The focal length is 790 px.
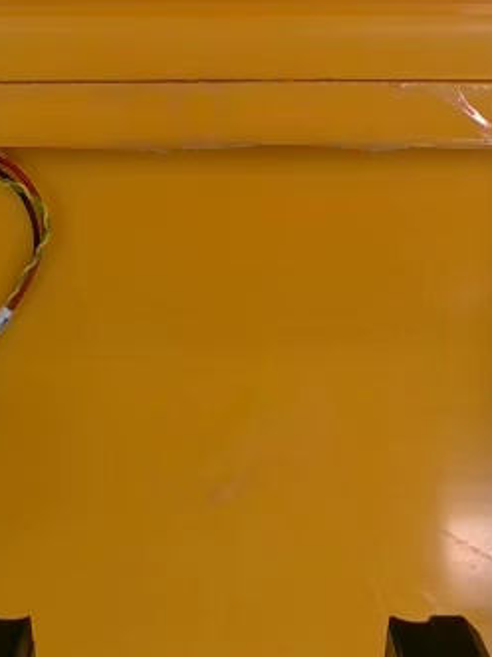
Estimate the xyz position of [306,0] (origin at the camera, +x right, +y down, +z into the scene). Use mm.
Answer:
(19, -102, 236)

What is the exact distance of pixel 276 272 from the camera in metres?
0.270

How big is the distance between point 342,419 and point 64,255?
0.383 feet

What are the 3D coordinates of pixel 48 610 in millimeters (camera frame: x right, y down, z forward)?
(-79, 111, 317)

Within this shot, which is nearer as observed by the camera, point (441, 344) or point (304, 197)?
point (304, 197)

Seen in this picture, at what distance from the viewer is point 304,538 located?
31.2 centimetres

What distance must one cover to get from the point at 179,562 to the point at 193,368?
0.083 metres

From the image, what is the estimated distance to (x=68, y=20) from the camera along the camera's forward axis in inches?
6.97

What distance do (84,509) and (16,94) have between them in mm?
172

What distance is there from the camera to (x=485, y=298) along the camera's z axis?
0.278m

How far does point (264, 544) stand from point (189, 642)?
0.055 metres

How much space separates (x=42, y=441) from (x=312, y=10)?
6.97 inches

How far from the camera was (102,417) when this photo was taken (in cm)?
28.6

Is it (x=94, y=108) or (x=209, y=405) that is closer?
(x=94, y=108)

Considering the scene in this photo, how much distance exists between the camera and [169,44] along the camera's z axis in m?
0.179

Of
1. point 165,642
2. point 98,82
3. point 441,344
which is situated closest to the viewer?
point 98,82

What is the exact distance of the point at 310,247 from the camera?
0.267 m

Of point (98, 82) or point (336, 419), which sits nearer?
point (98, 82)

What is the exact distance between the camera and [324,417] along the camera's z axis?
29.2 centimetres

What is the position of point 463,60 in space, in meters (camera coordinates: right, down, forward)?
(0.052, -0.065, 0.185)

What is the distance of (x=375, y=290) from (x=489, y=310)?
0.136ft

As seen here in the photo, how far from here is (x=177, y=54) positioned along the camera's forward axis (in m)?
0.180

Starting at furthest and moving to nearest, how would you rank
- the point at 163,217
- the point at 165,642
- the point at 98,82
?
1. the point at 165,642
2. the point at 163,217
3. the point at 98,82
